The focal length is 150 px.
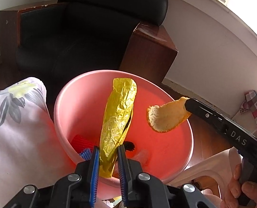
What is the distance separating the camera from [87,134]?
355 millimetres

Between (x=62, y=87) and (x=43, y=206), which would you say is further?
(x=62, y=87)

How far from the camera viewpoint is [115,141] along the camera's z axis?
11.8cm

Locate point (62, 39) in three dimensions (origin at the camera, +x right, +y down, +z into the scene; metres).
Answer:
(-0.355, -0.370, 0.702)

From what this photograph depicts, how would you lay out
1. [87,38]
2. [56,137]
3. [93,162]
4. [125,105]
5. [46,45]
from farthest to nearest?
[87,38] > [46,45] > [56,137] > [125,105] > [93,162]

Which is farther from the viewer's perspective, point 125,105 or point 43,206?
point 125,105

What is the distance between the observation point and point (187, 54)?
117.4cm

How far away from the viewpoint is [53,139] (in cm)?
16.9

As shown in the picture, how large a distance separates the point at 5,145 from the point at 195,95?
1546 millimetres

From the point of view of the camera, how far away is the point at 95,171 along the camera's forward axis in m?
0.083

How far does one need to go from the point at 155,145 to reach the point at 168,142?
40 millimetres

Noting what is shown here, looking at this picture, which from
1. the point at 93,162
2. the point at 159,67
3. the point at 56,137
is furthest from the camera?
the point at 159,67

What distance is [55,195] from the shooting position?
5.4 cm

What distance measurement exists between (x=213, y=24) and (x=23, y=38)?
4.419 ft

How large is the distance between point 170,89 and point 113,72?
1209mm

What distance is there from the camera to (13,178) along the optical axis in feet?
0.386

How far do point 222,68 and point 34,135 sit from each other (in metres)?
1.482

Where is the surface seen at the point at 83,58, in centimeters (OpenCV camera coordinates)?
(-20.0, -21.1, 62.0)

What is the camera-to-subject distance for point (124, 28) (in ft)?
2.833

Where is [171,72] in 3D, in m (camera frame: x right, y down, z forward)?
(0.415, -0.305, 1.329)

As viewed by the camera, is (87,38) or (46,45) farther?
(87,38)

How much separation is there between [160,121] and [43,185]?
17.6 centimetres

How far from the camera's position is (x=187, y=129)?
242 millimetres
